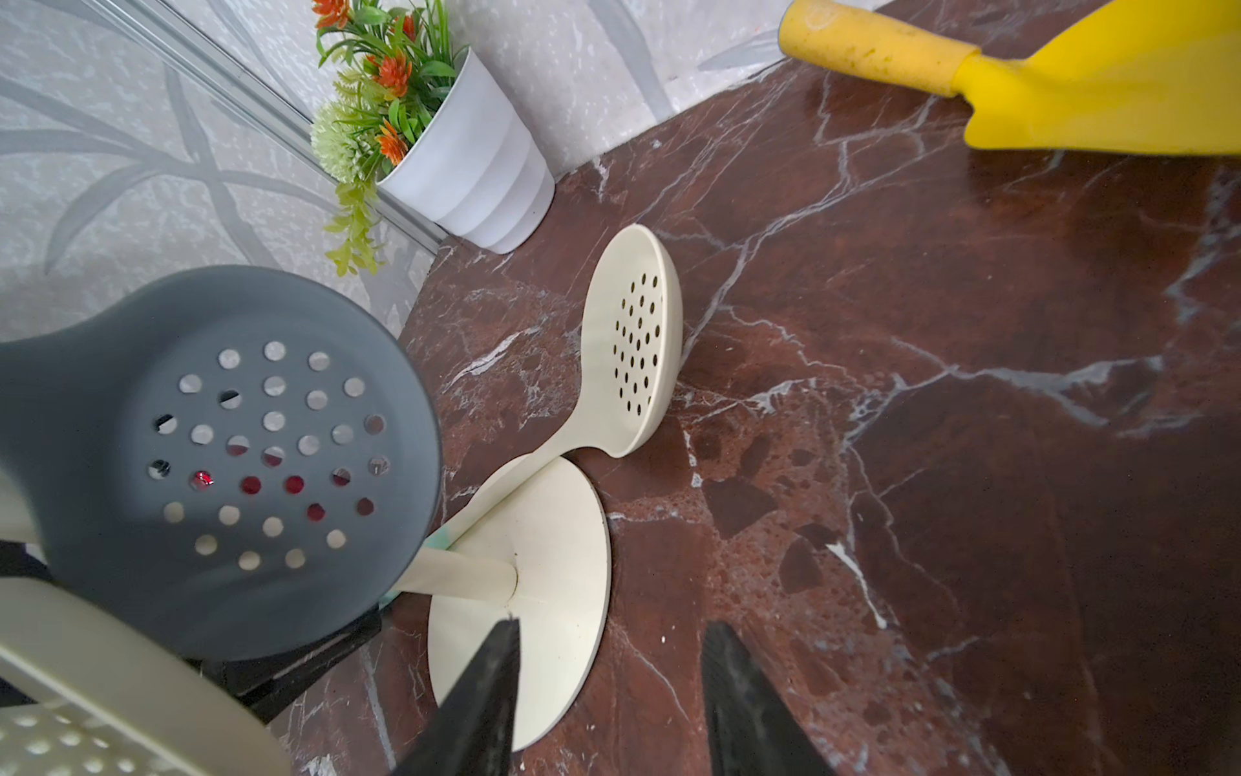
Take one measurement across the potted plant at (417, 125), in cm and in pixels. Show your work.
True size ≈ 17.0 cm
Endpoints: (311, 140), (515, 112)
Size in the image = √((515 - 311)² + (140 - 112)²) = 206 px
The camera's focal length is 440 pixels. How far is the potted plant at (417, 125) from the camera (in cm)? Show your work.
Depth = focal length × true size / size in the image = 440 × 17.0 / 206 = 36.3 cm
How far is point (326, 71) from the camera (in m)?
0.439
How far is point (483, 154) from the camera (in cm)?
34.4
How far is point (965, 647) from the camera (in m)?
0.122
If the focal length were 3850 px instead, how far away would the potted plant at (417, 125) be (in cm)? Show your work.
Depth = focal length × true size / size in the image = 3850 × 17.0 / 206 = 317.7 cm
